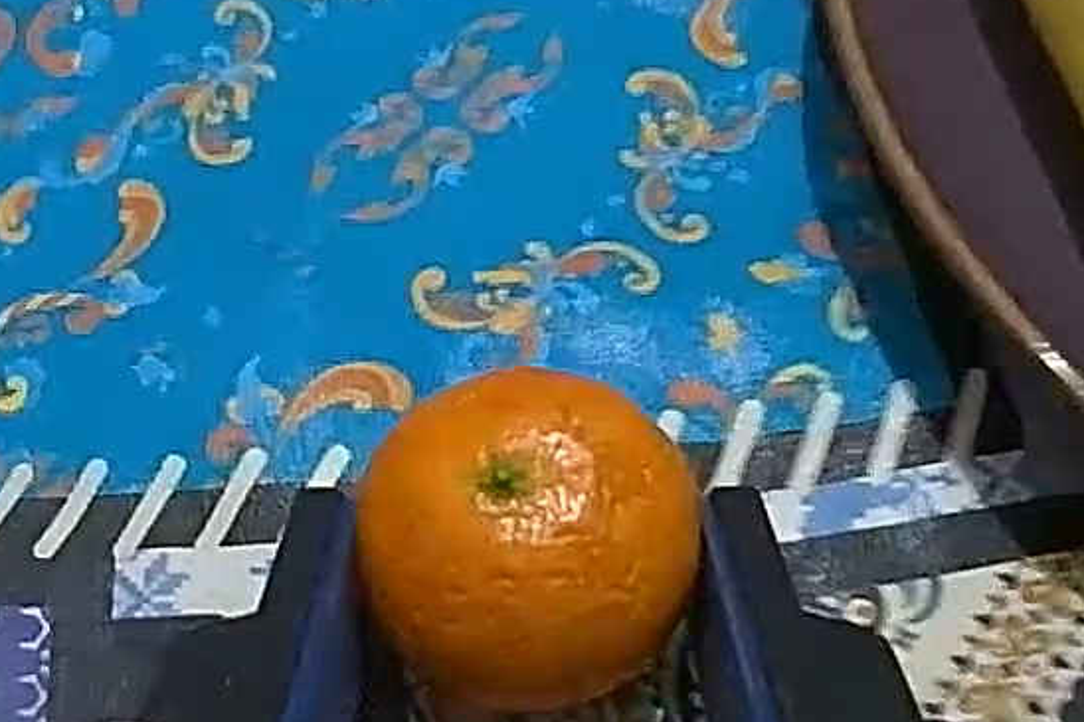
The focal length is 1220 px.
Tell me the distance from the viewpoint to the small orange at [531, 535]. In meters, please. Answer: 0.101
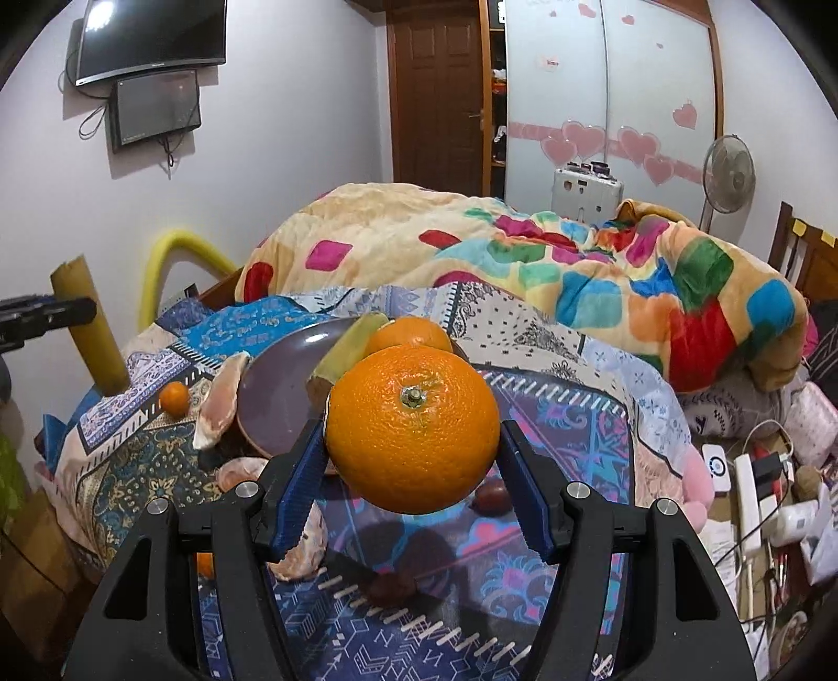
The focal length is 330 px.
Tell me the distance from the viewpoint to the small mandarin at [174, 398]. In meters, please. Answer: 0.240
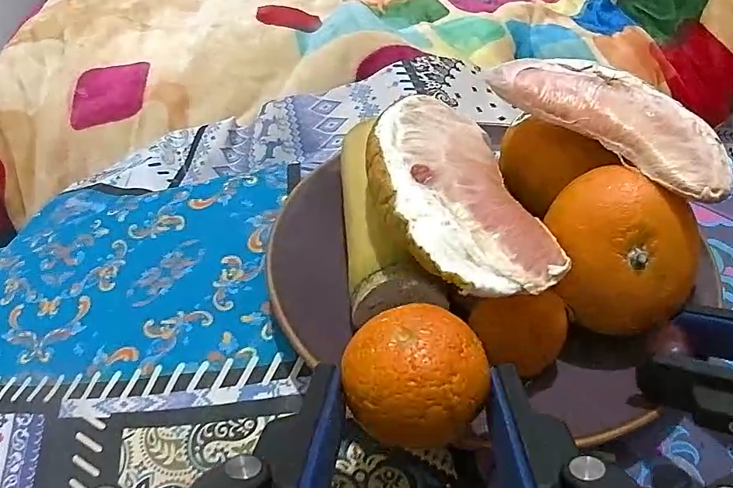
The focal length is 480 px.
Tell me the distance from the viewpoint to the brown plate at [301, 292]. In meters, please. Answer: 0.173
